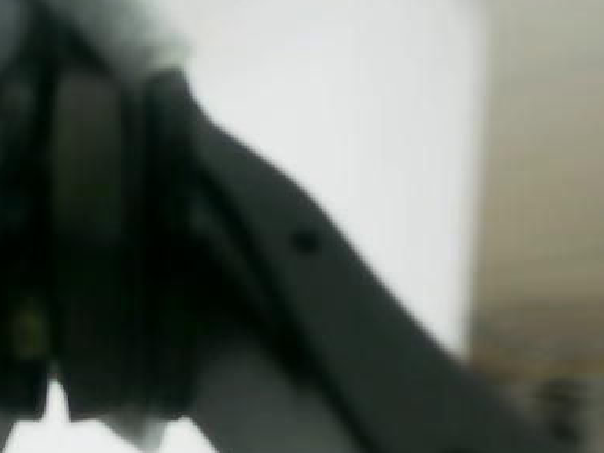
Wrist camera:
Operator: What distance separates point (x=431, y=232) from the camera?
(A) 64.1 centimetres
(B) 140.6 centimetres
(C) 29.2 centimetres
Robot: A
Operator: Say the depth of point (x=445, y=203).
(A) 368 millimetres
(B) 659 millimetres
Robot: B
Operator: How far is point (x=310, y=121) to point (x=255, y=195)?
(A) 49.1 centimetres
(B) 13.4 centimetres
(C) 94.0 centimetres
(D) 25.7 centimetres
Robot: A
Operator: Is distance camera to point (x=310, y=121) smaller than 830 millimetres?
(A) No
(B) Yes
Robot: B
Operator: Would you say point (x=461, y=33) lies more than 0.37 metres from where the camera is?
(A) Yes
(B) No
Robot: A
